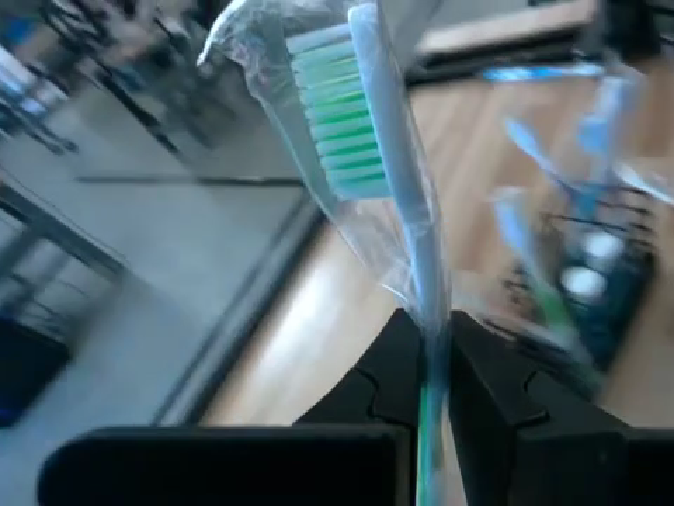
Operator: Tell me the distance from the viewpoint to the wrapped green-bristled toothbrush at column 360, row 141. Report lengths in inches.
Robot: 3.6 inches
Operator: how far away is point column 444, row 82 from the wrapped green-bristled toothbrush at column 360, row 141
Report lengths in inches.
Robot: 30.0 inches
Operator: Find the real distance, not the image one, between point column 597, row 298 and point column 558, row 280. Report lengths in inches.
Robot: 2.0 inches
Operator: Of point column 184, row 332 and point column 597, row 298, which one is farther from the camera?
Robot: point column 184, row 332
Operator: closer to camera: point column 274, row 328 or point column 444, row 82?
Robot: point column 274, row 328
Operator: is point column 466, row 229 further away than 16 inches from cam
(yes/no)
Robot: yes
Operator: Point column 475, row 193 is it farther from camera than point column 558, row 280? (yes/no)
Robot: yes
